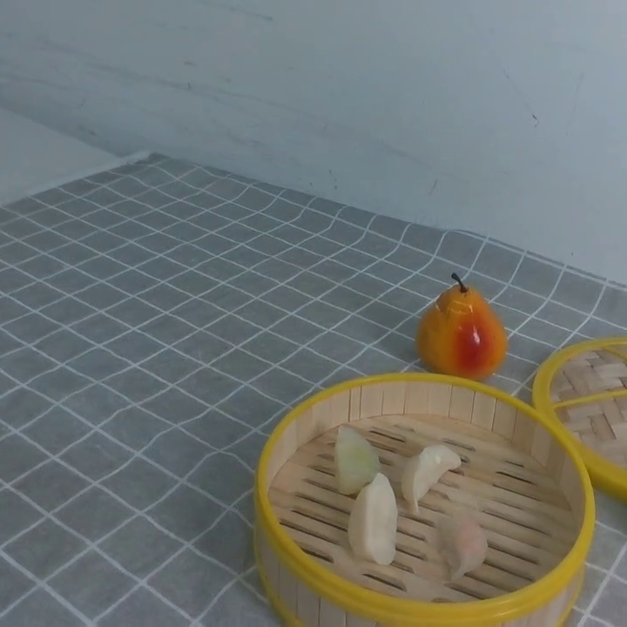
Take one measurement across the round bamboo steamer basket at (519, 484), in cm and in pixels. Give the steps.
Physical size: about 21.5 cm
Edges: (255, 500), (593, 500)
Apparent size = 593 - 255 = 338 px
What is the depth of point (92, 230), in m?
0.926
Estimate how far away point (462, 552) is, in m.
0.504
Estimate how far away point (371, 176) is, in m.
0.955
